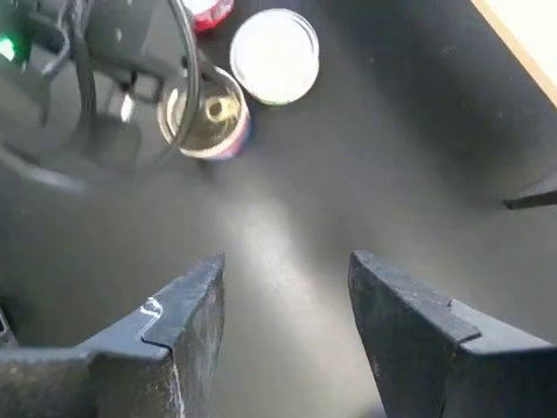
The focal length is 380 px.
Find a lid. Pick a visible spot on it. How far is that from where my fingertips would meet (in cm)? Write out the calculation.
Where the fingertips would meet: pixel (300, 274), depth ≈ 10.9 cm
Lid: pixel (276, 42), depth ≈ 36.3 cm
Ahead = object depth - fingertip depth = 36.3 - 10.9 = 25.4 cm
Right of the fingertips ≈ 0.2 cm
Down from the fingertips ≈ -17.8 cm
Distance = sqrt(ahead^2 + right^2 + down^2) = sqrt(25.4^2 + 0.2^2 + (-17.8)^2) = 31.0 cm
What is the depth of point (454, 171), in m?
0.36
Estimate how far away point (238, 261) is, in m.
0.39
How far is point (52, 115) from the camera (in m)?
0.45
